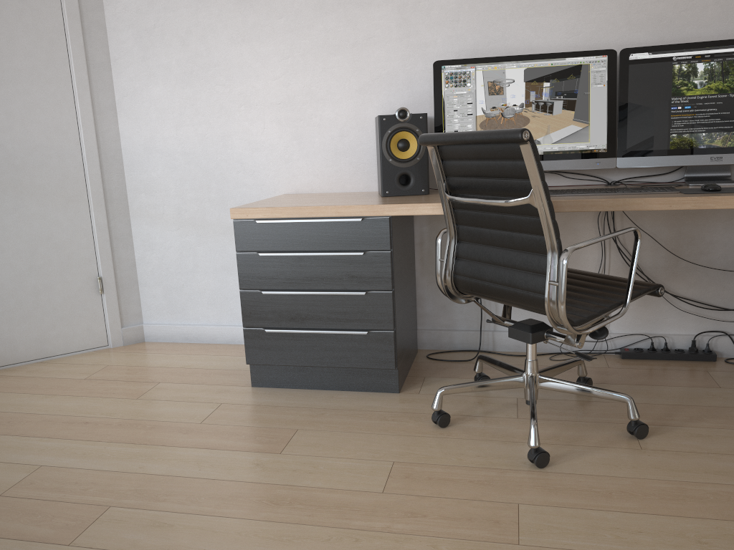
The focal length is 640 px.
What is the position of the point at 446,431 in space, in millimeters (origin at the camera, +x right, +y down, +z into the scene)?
(271, 532, 2159)

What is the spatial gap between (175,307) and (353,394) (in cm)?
125

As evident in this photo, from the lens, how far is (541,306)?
74.7 inches

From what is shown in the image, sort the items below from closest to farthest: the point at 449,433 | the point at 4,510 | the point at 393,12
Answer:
the point at 4,510
the point at 449,433
the point at 393,12

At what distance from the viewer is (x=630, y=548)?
1.51m

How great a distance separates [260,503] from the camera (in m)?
1.78

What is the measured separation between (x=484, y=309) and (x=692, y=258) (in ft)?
3.41

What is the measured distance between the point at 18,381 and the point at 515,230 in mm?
2286

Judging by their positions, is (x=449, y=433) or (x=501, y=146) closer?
(x=501, y=146)

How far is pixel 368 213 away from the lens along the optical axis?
2.33m

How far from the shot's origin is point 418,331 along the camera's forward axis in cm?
300

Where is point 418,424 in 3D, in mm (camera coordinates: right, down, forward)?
(179, 523, 2223)

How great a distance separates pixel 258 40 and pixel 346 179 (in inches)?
29.2

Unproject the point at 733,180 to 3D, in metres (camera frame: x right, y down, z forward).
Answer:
(1.49, -0.38, 2.58)

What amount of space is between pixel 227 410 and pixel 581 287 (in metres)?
1.37

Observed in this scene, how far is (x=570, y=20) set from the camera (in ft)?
8.48

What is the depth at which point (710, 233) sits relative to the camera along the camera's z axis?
8.65 feet

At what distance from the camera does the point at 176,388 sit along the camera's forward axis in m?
2.66

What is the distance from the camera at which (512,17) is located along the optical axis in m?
2.63

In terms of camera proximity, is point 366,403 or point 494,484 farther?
point 366,403

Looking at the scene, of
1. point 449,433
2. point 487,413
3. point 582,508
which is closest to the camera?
point 582,508

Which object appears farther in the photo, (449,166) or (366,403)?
(366,403)

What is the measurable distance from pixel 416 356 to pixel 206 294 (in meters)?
1.12
